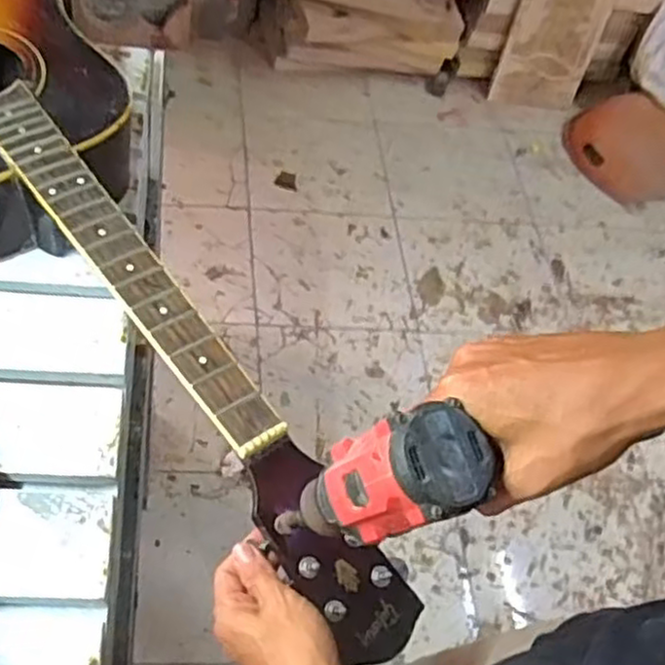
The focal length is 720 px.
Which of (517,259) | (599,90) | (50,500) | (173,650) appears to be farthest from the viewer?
(599,90)

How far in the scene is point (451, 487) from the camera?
1.148 ft

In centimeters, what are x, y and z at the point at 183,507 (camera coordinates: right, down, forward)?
(-29.4, 34.6, 137.1)

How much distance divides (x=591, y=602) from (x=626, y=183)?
1261 millimetres

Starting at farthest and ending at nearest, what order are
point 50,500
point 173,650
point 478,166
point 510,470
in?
point 478,166 → point 173,650 → point 50,500 → point 510,470

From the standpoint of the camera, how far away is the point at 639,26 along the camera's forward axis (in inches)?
92.92

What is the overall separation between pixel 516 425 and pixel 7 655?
14.52 inches

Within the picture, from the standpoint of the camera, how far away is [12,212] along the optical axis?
24.94 inches

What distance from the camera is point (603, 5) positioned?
7.432ft

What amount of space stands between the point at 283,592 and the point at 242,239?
4.822 feet

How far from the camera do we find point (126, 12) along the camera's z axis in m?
2.227

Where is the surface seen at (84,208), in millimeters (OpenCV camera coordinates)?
(-206, -101, 595)

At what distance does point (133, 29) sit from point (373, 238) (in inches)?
38.93

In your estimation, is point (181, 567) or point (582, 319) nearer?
point (181, 567)

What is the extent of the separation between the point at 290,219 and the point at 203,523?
0.883 metres

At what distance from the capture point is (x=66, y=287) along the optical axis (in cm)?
67.1

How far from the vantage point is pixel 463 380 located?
385 mm

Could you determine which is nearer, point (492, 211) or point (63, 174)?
point (63, 174)

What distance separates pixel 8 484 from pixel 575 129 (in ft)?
6.946

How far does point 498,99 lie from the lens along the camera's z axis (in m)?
2.371

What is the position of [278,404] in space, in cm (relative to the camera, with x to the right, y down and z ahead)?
(-12.1, 16.2, 159.9)

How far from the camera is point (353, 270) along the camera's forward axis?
189.2 centimetres

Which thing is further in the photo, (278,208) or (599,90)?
(599,90)
